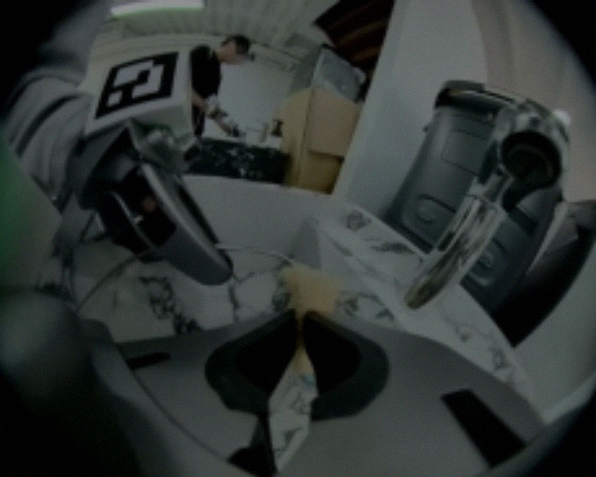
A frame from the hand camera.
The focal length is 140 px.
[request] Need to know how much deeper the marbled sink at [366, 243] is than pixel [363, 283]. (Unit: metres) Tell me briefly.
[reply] By about 0.081 metres.
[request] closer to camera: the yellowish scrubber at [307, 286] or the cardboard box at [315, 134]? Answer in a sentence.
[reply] The yellowish scrubber is closer to the camera.
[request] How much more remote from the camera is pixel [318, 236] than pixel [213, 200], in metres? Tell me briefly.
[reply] By about 0.060 metres.
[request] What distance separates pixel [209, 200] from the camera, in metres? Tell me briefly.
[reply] Estimated at 0.166 metres.
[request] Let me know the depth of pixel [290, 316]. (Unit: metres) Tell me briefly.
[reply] 0.099 metres or so.
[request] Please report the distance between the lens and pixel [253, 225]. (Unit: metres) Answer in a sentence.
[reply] It's about 0.225 metres away.
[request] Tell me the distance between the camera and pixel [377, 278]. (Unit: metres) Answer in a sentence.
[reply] Pixel [377, 278] sits about 0.170 metres away.
